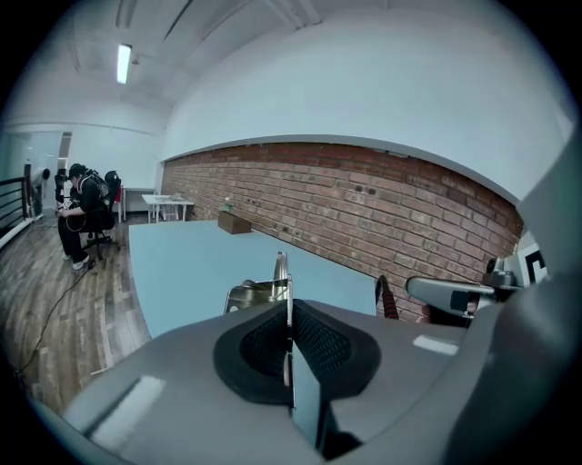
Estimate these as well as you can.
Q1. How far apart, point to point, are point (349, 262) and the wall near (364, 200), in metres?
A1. 0.349 m.

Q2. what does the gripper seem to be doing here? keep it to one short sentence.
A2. it seems to be reaching toward a shiny metal object on the light blue table.

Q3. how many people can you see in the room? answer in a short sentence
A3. there's one person, sitting over on the left.

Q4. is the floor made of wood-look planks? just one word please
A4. yes

